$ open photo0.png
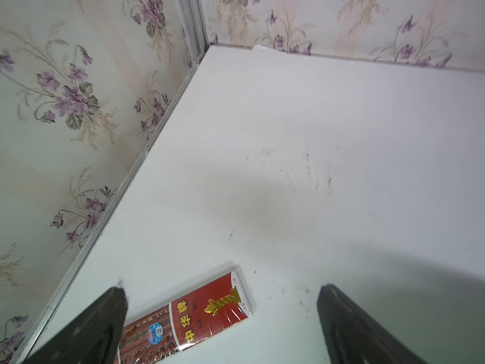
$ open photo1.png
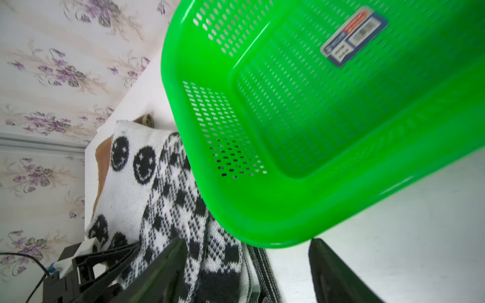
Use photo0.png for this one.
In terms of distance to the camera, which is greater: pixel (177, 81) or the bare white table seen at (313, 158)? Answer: Pixel (177, 81).
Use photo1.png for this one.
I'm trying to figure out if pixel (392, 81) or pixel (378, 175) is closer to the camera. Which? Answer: Pixel (378, 175).
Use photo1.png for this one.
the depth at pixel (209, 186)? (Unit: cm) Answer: ~15.1 centimeters.
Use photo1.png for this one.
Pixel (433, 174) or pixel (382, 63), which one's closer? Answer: Pixel (433, 174).
